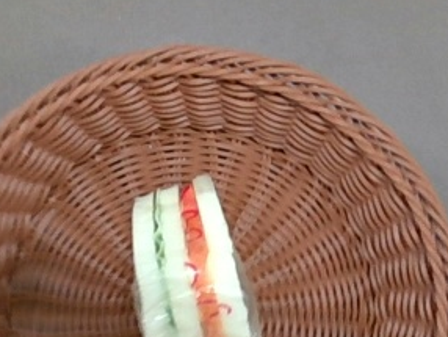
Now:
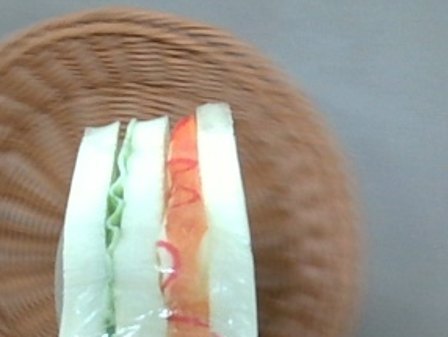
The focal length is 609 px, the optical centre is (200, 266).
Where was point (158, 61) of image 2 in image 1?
[220, 105]
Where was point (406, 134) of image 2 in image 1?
out of view
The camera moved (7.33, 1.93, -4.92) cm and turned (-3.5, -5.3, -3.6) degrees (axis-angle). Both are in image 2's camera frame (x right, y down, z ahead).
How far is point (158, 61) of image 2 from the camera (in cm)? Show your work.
Match in image 1: (220, 105)
Lens distortion: small
With the camera's turn undone = (220, 105) rotated by (3.5, 5.3, 3.6) degrees = (289, 66)
Shift in x = 289 - 158 = 131 px
Pixels from centre = 289 - 200 = 89 px
Depth = (focal length · move right - pixels from centre · move ahead) / shift = (609 · 7.33 - 89 · (-4.92)) / 131 = (4463.97 - (-437.88)) / 131 = 4901.85 / 131 = 37.4 cm
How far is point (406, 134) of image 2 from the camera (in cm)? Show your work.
Match in image 1: out of view, so can't triangulate
Depth by eye ≈ 40.0 cm
